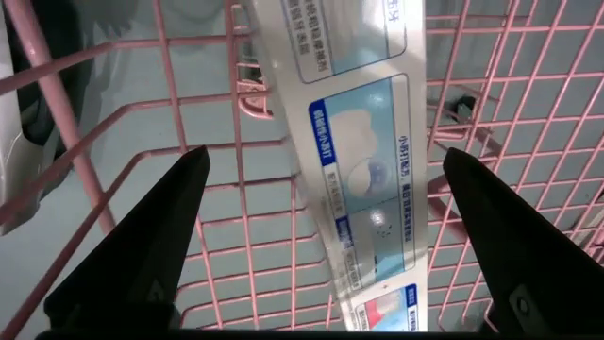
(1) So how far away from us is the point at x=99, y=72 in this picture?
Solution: Approx. 74 centimeters
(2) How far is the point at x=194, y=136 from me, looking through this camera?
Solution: Approx. 74 centimeters
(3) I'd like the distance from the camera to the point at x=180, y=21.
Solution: Approx. 65 centimeters
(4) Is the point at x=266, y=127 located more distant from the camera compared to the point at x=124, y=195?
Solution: No
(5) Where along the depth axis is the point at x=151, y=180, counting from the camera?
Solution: Approx. 84 centimeters
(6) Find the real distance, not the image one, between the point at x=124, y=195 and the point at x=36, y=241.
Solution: Approx. 36 centimeters
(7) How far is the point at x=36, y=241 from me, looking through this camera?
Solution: Approx. 96 centimeters
